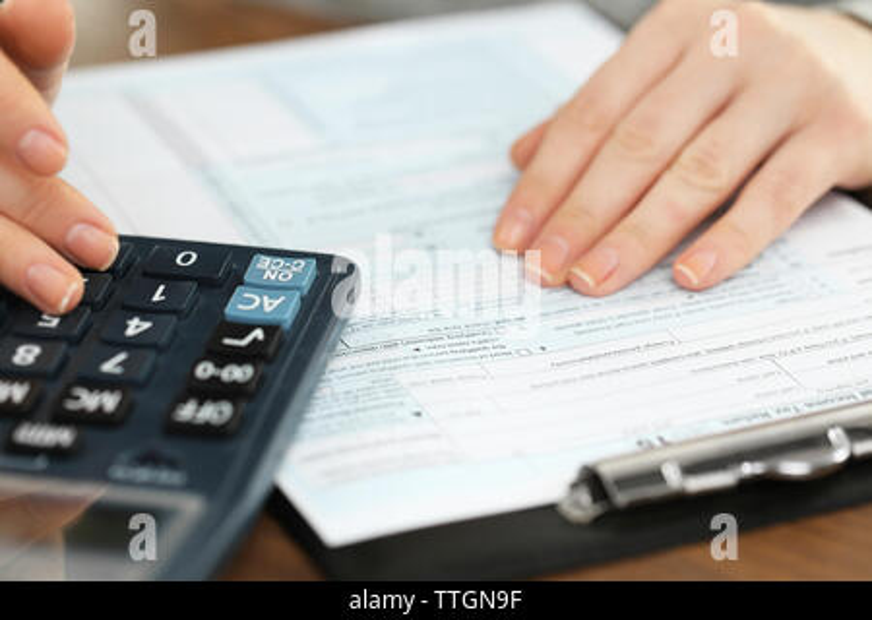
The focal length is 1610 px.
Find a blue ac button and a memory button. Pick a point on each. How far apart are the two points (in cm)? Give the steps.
Blue ac button: at (262, 307), depth ≈ 30.5 cm
Memory button: at (43, 438), depth ≈ 27.6 cm
Difference across the image ≈ 4.1 cm
Depth difference = 30.5 - 27.6 = 2.9 cm
Distance = √(difference across the image² + depth difference²) = √(4.1² + 2.9²) = 5.0 cm
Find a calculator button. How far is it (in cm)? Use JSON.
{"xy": [190, 264], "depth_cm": 31.7}
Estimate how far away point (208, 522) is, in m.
0.26
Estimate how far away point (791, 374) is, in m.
0.31
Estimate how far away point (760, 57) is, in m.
0.39
